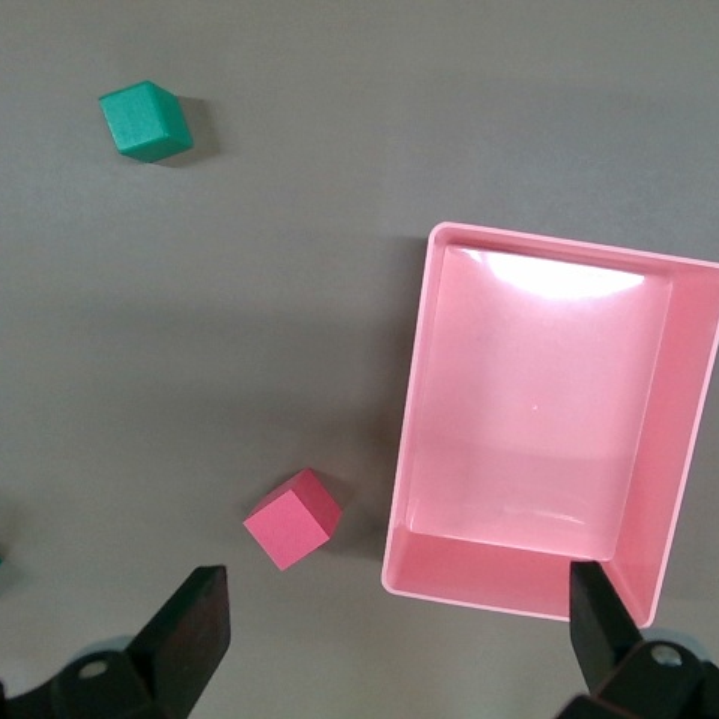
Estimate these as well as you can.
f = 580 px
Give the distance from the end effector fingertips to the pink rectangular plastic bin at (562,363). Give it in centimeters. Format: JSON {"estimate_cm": 42.2}
